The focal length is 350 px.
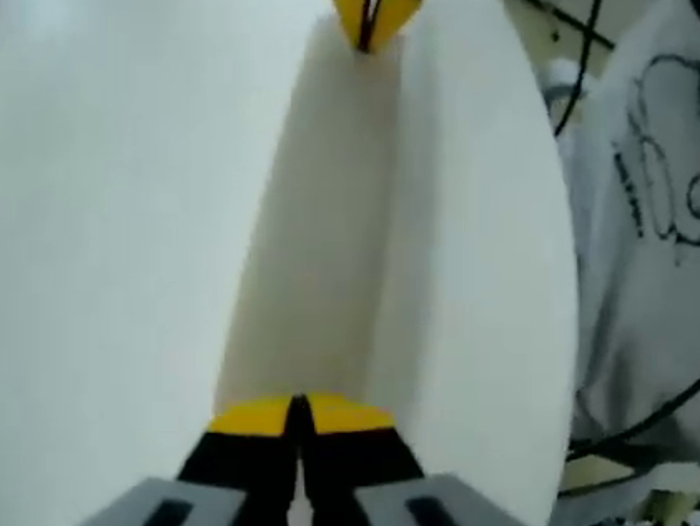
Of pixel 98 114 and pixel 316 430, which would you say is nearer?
pixel 316 430

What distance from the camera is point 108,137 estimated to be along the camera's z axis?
0.529ft

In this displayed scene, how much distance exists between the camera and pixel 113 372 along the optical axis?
133 mm

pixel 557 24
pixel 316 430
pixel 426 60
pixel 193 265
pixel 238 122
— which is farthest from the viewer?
pixel 557 24

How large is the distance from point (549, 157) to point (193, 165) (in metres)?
0.238

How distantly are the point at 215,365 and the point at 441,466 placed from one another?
0.123 meters

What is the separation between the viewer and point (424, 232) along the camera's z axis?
0.181 m

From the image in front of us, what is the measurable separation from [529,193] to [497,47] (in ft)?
0.487

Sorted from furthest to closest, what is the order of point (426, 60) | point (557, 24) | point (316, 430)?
point (557, 24)
point (426, 60)
point (316, 430)

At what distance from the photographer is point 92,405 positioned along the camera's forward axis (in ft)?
0.412

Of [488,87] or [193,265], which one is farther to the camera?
[488,87]

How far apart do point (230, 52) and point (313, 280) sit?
0.169 meters

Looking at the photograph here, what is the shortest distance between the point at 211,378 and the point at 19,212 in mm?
161

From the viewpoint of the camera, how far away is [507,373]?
0.556ft

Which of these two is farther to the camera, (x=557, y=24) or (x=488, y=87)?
(x=557, y=24)

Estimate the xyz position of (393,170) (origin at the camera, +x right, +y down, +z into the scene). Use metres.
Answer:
(0.024, -0.049, 0.183)

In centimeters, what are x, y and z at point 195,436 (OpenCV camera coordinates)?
(-6.8, 8.2, 13.4)

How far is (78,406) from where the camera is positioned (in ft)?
0.404

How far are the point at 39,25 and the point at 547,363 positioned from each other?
509mm

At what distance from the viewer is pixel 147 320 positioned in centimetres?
14.3

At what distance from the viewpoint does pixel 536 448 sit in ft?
0.529

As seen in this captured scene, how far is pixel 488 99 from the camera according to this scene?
219 millimetres

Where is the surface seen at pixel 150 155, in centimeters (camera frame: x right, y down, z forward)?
(-11.0, -5.9, 16.4)
